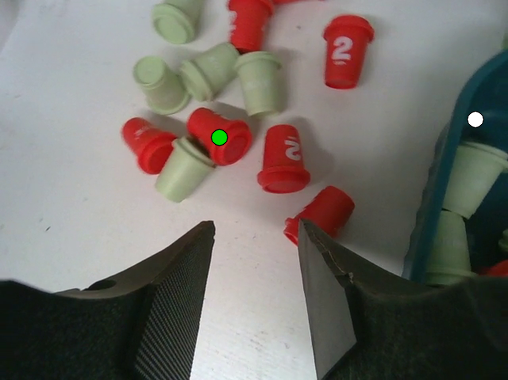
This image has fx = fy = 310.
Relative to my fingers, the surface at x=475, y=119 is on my right.
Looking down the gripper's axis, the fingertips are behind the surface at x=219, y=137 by 83 mm.
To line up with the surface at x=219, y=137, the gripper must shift left.
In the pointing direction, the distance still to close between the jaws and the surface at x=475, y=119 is 90 mm.
